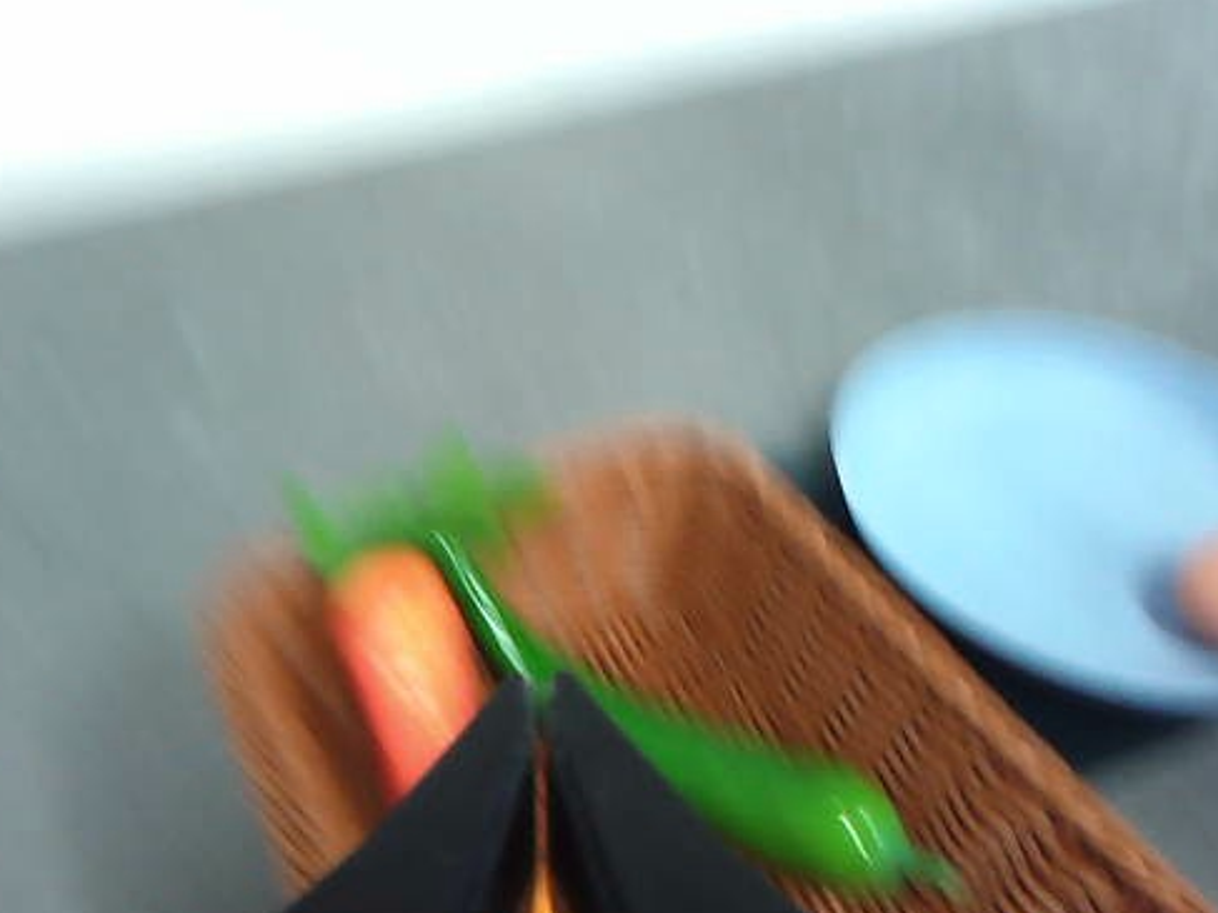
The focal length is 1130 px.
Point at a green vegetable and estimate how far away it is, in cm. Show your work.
Location: (804, 811)
Edge pixels: (464, 611), (930, 885)
Span in the image = sqrt((930 - 464)^2 + (885 - 611)^2) = 541 px
Actual span ≈ 16.0 cm
Distance = focal length * actual span / span in the image = 1130 * 16.0 / 541 = 33.4 cm
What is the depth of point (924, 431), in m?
0.53
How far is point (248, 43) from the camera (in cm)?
69.7
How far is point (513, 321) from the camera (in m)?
0.63
